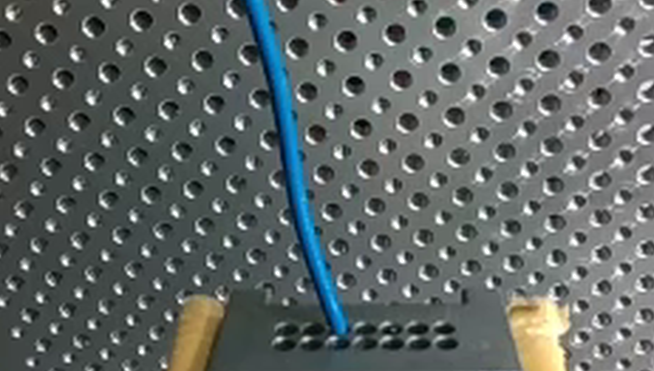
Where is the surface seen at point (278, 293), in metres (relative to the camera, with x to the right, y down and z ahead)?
(-0.023, 0.053, 0.415)

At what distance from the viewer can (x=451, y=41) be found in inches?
13.52

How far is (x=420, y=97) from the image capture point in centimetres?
35.7

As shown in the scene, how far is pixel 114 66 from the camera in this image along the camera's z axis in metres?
0.363

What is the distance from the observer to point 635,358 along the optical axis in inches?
16.63

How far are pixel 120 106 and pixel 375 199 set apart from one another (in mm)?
119

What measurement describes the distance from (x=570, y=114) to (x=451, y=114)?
0.163 ft

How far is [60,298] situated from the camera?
1.395 feet

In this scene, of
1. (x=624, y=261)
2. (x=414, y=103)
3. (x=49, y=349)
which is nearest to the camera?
(x=414, y=103)

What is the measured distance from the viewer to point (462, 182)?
377 mm

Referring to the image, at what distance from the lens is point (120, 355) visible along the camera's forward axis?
44.2cm

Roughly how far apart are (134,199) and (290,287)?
85 millimetres

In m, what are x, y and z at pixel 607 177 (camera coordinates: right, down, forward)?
(0.124, -0.004, 0.374)

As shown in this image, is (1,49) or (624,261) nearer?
(1,49)

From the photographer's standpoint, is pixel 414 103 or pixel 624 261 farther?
pixel 624 261

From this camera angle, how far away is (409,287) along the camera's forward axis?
1.357ft

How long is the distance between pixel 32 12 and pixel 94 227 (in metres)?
0.104
